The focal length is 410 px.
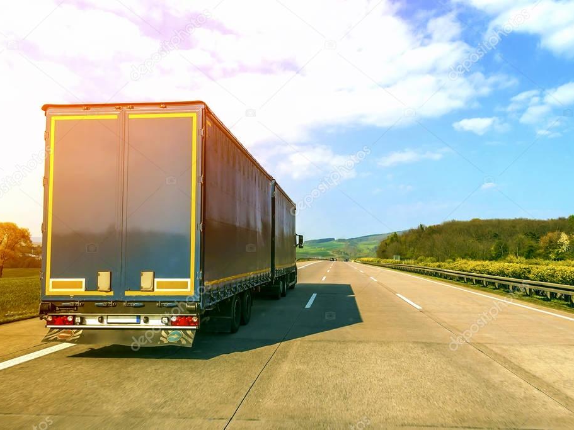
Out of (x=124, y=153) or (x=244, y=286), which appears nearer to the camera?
(x=124, y=153)

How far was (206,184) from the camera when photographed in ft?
21.3

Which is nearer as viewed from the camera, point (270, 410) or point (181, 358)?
point (270, 410)

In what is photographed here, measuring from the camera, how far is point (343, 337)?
8.34 m

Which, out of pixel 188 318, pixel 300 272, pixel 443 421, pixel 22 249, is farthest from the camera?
pixel 300 272

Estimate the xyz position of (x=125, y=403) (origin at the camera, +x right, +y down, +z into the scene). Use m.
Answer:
(-1.76, 2.05, 4.52)

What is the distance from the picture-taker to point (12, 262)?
3065cm

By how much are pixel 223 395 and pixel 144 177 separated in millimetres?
3432

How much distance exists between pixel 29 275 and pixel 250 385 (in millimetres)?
34482

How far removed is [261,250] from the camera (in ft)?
38.1

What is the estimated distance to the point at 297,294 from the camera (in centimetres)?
1835

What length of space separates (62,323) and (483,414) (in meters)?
5.91

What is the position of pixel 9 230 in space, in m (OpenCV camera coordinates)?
(-19.89, 1.08, 29.86)

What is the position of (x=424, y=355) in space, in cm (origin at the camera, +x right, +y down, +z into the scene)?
(231, 235, 682)

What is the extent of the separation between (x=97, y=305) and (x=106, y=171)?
2059 millimetres

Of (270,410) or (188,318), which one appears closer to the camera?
(270,410)

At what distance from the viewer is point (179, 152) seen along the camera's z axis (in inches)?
251

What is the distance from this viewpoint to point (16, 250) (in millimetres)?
30228

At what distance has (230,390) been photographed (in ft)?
16.3

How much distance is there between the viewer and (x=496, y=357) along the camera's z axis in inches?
264

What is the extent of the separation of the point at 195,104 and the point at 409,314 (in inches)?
335

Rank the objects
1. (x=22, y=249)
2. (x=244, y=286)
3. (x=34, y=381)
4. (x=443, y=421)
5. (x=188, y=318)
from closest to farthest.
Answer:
(x=443, y=421) → (x=34, y=381) → (x=188, y=318) → (x=244, y=286) → (x=22, y=249)

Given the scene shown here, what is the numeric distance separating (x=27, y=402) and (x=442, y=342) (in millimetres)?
6715
